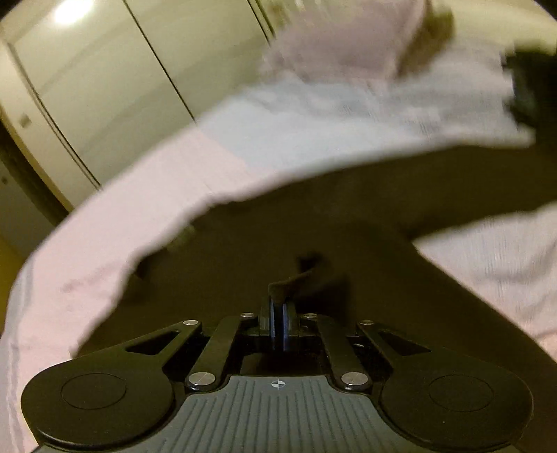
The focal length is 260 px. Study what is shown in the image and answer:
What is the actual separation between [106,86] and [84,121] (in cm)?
29.1

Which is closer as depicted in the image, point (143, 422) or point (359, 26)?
point (143, 422)

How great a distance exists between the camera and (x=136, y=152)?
5.242 ft

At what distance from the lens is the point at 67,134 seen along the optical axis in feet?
4.152

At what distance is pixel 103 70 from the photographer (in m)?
1.185

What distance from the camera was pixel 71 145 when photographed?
132.0 centimetres

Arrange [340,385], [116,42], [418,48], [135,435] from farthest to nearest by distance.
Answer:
[116,42] → [418,48] → [340,385] → [135,435]

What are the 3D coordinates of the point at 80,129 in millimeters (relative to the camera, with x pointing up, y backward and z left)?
(759, -1307, 1361)

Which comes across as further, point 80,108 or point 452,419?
point 80,108

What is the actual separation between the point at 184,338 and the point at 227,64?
6.624 ft

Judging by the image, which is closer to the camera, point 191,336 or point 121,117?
point 191,336

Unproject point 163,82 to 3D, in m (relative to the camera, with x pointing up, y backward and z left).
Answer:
(1.090, -1.442, 0.780)

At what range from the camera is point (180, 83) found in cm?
150.5

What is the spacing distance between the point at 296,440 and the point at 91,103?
2007mm

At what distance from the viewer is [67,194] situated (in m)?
1.456

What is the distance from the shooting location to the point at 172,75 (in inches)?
57.14

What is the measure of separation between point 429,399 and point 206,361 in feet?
0.189

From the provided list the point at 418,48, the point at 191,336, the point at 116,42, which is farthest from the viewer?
the point at 116,42

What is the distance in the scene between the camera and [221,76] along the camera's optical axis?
1607 mm

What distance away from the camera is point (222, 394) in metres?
0.052

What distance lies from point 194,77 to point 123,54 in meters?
0.574

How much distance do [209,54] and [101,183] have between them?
1221mm

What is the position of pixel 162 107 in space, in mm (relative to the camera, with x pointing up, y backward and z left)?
(923, -1534, 794)
